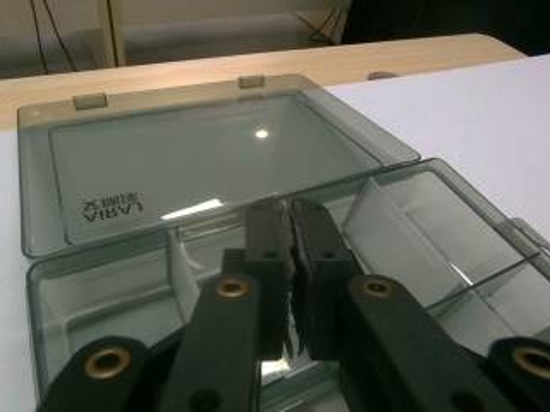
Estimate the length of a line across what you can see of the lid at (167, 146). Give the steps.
True size: about 21.1 cm
Endpoints: (20, 185), (341, 102)
Size in pixels = sqrt((341 - 20)^2 + (185 - 102)^2) = 332 px
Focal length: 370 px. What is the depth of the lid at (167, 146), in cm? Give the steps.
Depth = focal length * true size / size in pixels = 370 * 21.1 / 332 = 23.5 cm
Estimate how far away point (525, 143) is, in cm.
29.3
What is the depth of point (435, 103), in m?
0.31
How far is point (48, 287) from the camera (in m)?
0.14
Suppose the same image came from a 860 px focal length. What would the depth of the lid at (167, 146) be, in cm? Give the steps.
Depth = focal length * true size / size in pixels = 860 * 21.1 / 332 = 54.7 cm
